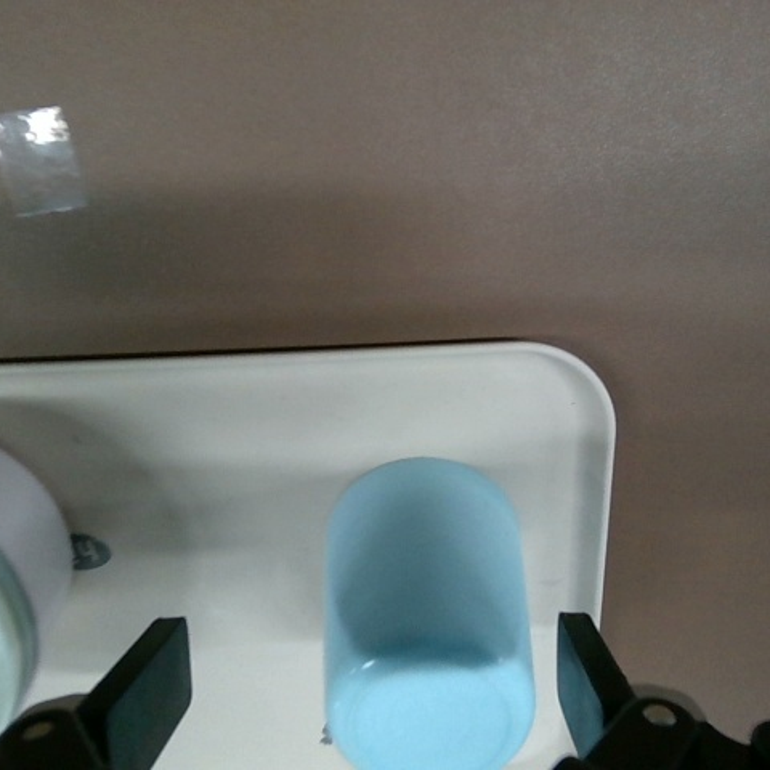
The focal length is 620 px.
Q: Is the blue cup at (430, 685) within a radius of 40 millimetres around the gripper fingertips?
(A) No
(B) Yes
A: (B)
